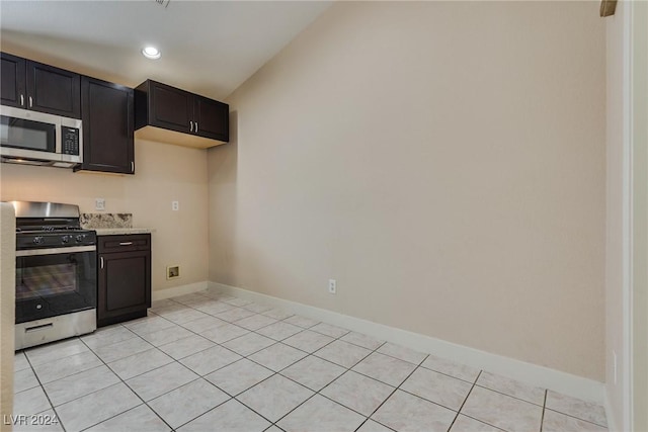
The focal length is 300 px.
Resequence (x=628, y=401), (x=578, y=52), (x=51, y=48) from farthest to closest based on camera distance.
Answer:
(x=51, y=48) → (x=578, y=52) → (x=628, y=401)

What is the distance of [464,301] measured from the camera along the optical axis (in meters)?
2.04

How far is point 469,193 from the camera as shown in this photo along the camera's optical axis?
2.01 meters

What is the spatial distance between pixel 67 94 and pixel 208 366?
2.58 meters

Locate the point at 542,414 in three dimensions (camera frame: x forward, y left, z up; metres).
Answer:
(1.52, -1.09, -1.00)

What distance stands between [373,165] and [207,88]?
2.28 metres

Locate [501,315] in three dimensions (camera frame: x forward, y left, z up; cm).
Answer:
(190, -112, -62)

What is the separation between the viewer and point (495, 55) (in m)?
1.90

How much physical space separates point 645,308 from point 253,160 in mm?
3165

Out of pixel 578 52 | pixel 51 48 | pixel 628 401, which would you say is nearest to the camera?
pixel 628 401

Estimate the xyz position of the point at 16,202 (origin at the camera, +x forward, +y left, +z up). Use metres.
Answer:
(2.50, 2.54, 0.11)

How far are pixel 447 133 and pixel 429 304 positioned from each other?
1.21 meters

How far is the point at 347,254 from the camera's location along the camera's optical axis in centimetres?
262

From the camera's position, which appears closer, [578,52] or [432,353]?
[578,52]

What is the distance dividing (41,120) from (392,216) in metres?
2.91

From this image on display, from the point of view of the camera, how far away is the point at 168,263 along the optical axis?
3.58 m

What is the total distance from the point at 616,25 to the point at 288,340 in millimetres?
2606

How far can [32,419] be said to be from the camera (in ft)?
4.75

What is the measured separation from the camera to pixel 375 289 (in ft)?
8.05

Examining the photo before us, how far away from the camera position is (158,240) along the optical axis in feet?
11.5

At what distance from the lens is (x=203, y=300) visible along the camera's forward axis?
3.45 m

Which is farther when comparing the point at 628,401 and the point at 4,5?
the point at 4,5

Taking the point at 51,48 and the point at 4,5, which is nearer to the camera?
the point at 4,5
